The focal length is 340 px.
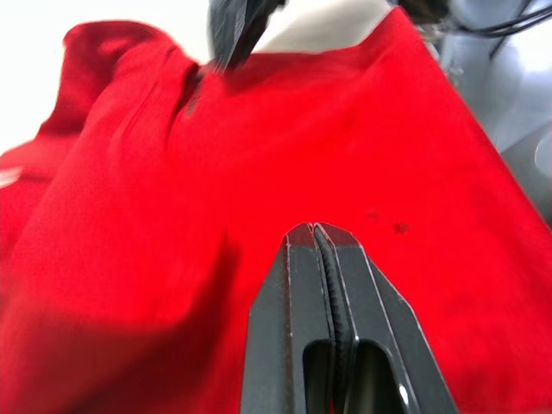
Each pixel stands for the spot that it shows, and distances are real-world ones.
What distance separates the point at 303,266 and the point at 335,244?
1.0 centimetres

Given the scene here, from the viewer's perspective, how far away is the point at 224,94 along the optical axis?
162 mm

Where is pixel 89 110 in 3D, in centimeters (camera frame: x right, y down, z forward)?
(-8.3, -4.2, 15.0)

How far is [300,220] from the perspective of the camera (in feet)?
0.38

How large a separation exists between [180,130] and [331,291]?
0.11 meters

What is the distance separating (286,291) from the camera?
6.4 centimetres

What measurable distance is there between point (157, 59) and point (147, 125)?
0.133 ft

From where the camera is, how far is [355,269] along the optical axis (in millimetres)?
69

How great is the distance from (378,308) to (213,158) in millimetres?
98

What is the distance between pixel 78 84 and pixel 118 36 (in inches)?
1.35

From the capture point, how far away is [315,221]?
114 millimetres

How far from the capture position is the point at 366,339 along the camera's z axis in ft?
0.19

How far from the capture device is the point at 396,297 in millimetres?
67

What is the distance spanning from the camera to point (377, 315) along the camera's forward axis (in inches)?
2.39

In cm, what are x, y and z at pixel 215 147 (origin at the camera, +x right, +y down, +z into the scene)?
(-2.6, -2.5, 14.6)

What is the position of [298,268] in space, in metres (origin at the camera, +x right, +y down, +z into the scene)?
(0.005, 0.013, 0.069)

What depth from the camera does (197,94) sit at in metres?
0.16

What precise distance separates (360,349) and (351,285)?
0.01 meters
